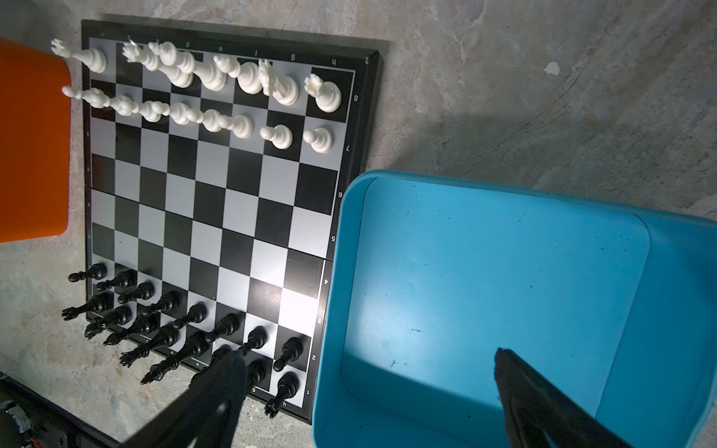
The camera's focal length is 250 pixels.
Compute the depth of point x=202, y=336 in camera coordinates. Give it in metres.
~0.232 metres.
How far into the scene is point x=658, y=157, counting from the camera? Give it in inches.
~5.9 inches.
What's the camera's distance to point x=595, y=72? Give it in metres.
~0.152 metres.
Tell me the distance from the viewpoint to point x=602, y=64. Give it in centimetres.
~15.1 centimetres.
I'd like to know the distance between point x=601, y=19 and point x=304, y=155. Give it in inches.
~7.9 inches.
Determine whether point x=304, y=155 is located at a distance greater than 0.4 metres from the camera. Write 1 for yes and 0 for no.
0
